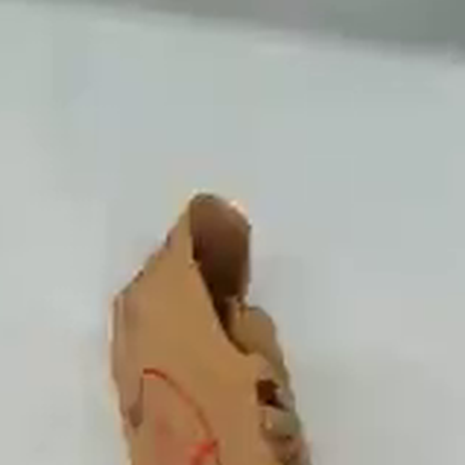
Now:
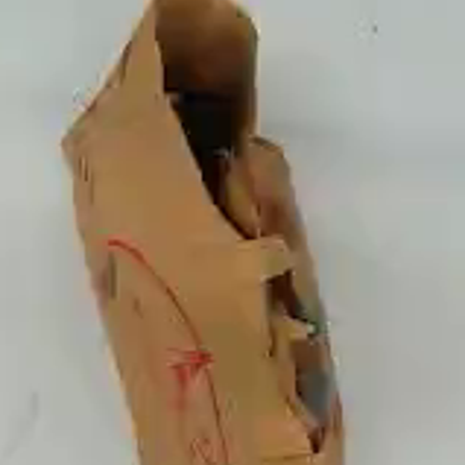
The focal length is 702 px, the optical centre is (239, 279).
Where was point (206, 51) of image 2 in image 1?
[219, 237]
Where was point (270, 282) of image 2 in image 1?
[260, 384]
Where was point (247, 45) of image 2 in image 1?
[244, 236]
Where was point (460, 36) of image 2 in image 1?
[400, 234]
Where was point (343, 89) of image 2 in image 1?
[316, 271]
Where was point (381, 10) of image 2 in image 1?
[341, 216]
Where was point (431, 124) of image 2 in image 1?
[383, 297]
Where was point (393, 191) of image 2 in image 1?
[357, 347]
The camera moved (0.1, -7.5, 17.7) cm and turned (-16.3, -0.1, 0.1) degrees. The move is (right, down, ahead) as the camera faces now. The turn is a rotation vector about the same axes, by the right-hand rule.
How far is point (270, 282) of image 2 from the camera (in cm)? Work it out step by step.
Same point in image 1: (260, 384)
Lens distortion: small
Corrected for the turn = (260, 384) rotated by (16.3, 0.1, -0.1) degrees = (261, 183)
Disparity in y = 183 - 282 = -99 px
Pixels from centre = 183 - 279 = -96 px
Depth = (focal length · move down - pixels from centre · move ahead) / disparity = (702 · (-7.5) - (-96) · 17.7) / (-99) = (-5265 - (-1699.2)) / (-99) = -3565.8 / (-99) = 36.0 cm
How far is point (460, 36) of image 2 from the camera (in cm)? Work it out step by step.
Same point in image 1: (400, 234)
Lens distortion: small
Corrected for the turn = (400, 234) rotated by (16.3, 0.1, -0.1) degrees = (411, 24)
Disparity in x = 411 - 460 = -49 px
Pixels from centre = 411 - 239 = 172 px
Depth = (focal length · move right - pixels from centre · move ahead) / disparity = (702 · 0.1 - 172 · 17.7) / (-49) = (70.2 - 3044.4) / (-49) = -2974.2 / (-49) = 60.7 cm
